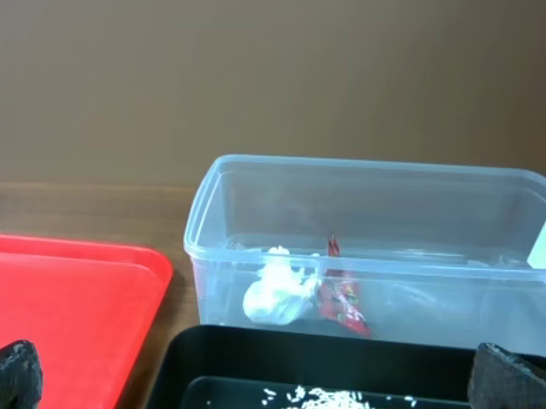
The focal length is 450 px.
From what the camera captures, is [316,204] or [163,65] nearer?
[316,204]

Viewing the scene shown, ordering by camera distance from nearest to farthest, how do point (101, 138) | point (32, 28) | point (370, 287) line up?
point (370, 287), point (32, 28), point (101, 138)

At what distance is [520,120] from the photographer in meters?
0.599

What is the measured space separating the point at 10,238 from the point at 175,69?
0.907ft

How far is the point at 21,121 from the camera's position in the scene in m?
0.581

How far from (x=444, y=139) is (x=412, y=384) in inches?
15.23

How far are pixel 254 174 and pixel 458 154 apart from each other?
1.072 feet

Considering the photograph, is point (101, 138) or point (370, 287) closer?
point (370, 287)

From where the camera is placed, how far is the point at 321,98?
0.580m

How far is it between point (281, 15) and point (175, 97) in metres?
0.167

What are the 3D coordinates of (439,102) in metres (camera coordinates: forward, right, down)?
(0.586, 0.215, -0.132)

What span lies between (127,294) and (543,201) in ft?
1.278

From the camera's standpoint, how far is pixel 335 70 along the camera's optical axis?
0.565 metres

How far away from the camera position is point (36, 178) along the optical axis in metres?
0.619

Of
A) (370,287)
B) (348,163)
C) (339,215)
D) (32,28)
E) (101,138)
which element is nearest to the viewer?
(370,287)

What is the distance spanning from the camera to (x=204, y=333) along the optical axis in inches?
12.20

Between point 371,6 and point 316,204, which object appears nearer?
point 316,204

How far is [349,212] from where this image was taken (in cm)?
46.6

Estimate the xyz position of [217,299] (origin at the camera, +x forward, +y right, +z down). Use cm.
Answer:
(30.9, -3.9, 6.6)

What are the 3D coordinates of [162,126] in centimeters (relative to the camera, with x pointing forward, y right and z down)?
(59.0, -14.8, -10.5)

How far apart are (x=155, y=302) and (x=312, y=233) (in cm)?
18.3

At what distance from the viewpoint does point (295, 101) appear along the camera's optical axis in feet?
1.906

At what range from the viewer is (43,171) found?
61.4cm
